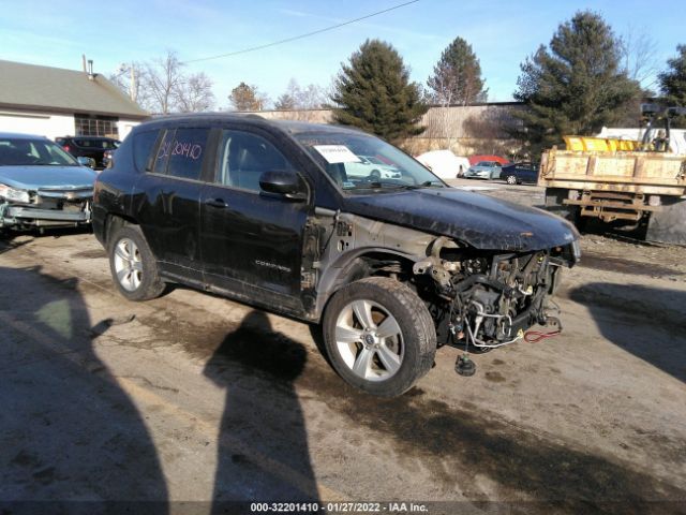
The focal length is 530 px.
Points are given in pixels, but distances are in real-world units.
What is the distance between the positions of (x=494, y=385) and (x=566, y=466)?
0.99 m

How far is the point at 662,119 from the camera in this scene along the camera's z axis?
42.8ft

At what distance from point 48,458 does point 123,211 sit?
120 inches

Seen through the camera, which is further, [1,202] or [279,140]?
[1,202]

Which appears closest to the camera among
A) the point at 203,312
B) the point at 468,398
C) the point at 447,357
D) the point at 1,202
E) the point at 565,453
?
the point at 565,453

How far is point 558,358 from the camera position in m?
4.43

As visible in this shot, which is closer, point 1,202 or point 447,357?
point 447,357

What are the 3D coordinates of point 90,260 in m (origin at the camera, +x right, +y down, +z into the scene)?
(-3.57, 0.04, 7.43)

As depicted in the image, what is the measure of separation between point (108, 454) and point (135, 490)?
1.27ft

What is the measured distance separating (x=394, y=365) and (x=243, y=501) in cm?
135

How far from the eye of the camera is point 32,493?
2561 mm

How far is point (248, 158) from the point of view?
436 centimetres

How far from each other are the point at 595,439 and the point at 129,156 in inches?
194

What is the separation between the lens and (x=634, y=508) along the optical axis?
2.63 meters

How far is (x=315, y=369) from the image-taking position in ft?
13.3

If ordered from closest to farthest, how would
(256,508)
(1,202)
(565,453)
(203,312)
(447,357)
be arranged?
(256,508) < (565,453) < (447,357) < (203,312) < (1,202)

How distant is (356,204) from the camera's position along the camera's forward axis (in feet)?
12.1

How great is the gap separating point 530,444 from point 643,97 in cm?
4643

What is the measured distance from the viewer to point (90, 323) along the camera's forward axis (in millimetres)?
4887

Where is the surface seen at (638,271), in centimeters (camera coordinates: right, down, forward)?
(432, 21, 769)

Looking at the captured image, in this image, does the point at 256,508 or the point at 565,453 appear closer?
the point at 256,508

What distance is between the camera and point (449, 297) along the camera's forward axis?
353 centimetres

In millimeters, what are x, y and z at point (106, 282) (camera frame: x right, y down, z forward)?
(-2834, 302, 6301)
